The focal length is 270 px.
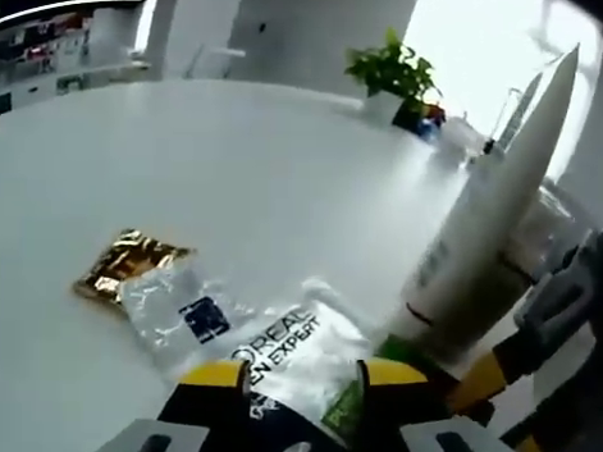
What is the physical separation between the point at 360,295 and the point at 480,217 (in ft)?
0.341

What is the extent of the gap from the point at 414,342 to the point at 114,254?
200 mm

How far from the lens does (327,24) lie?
2140 mm

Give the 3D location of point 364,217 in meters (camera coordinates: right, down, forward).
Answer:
(0.065, -0.010, 0.276)

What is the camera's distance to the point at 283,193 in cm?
27.1

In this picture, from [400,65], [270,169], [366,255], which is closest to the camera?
[366,255]

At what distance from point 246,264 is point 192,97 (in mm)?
576

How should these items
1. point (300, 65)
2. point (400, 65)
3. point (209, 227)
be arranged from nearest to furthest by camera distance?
1. point (209, 227)
2. point (400, 65)
3. point (300, 65)

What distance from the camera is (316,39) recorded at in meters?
2.256

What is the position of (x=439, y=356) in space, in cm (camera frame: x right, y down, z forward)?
(9.0, 8.2, 14.4)

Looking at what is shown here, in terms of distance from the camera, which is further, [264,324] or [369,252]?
[369,252]

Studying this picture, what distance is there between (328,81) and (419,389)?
2765 millimetres

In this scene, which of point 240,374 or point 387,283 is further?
point 387,283

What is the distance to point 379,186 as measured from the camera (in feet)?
1.199

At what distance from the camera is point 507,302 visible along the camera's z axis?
0.369ft

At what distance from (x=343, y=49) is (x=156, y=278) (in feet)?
8.894

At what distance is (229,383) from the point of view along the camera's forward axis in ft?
0.264

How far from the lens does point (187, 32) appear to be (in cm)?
186.3

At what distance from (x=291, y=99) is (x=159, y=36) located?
2.088 metres

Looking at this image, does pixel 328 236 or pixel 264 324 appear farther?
pixel 328 236

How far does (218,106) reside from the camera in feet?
1.749

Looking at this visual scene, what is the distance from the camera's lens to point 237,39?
265.9cm

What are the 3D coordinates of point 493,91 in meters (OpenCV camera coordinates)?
(1.552, -1.118, 1.585)
